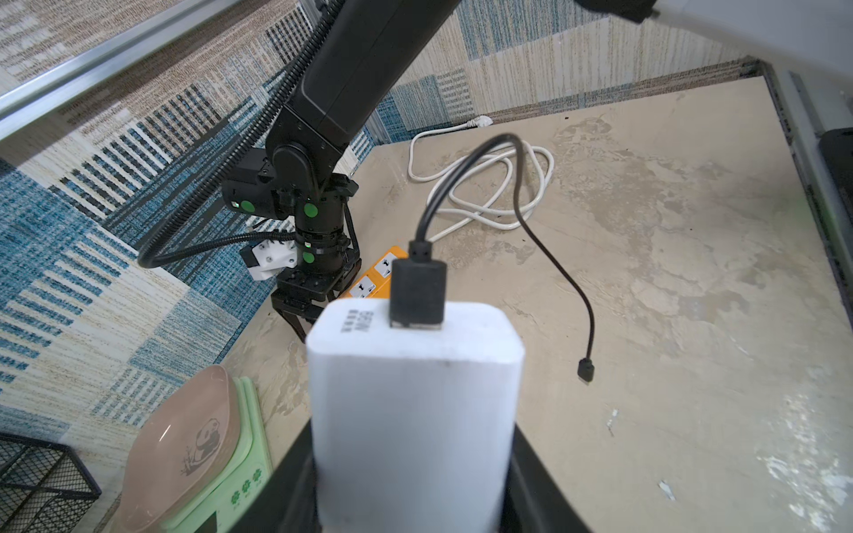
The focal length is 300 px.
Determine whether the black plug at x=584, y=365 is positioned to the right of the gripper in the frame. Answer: yep
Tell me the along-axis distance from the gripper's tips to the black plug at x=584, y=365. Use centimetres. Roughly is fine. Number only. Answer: 15
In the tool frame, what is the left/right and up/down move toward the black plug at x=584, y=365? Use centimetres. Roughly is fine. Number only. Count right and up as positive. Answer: [16, -12]
